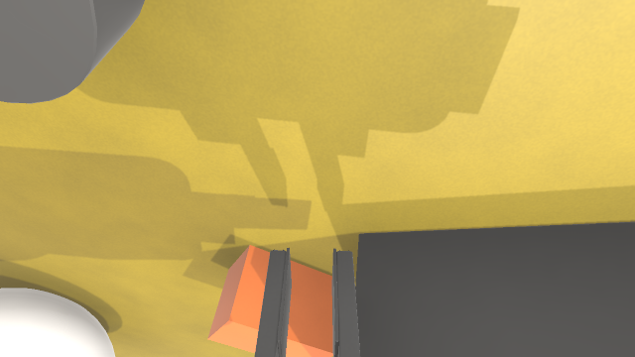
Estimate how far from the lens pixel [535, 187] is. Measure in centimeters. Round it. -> 11
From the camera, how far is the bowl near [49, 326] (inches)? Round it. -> 8
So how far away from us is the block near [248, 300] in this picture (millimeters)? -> 143
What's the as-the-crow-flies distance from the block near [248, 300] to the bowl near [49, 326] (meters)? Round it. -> 0.12
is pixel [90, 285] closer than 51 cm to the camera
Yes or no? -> Yes.
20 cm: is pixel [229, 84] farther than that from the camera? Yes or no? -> No.
